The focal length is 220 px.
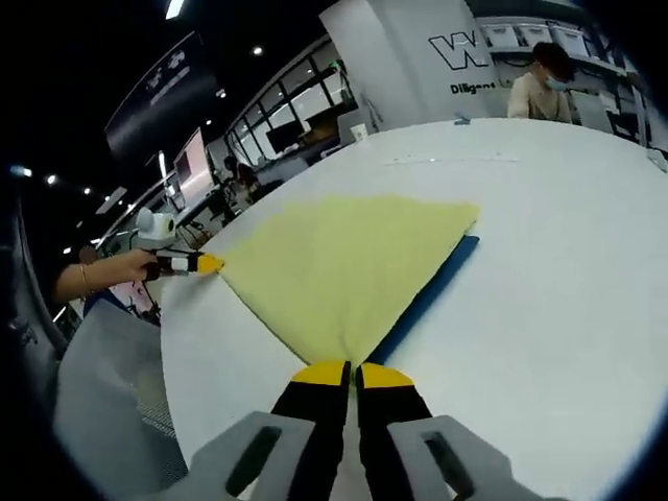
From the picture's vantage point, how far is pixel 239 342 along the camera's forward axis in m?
0.192

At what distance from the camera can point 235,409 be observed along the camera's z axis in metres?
0.130

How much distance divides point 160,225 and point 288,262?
28.5 cm

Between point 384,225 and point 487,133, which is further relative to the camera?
point 487,133

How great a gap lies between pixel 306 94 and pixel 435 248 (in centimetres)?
445.5

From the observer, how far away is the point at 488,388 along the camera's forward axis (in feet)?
0.282

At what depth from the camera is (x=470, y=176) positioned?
0.901ft

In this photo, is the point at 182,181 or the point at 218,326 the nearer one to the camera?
the point at 218,326

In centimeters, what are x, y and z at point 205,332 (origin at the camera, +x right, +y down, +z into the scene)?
(-17.9, 9.1, 23.0)

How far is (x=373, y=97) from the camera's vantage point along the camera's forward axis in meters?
2.064

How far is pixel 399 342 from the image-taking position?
0.443 feet

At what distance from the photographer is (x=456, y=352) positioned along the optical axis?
112 mm

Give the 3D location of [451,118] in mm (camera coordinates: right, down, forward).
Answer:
(1221, -1647, 1938)

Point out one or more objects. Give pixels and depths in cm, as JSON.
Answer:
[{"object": "blue template", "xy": [426, 300], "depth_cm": 15.3}]

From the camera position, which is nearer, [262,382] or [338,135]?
[262,382]

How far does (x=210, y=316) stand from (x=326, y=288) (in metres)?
0.185

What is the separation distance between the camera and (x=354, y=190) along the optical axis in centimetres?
39.7

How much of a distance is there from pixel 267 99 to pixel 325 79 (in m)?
1.708
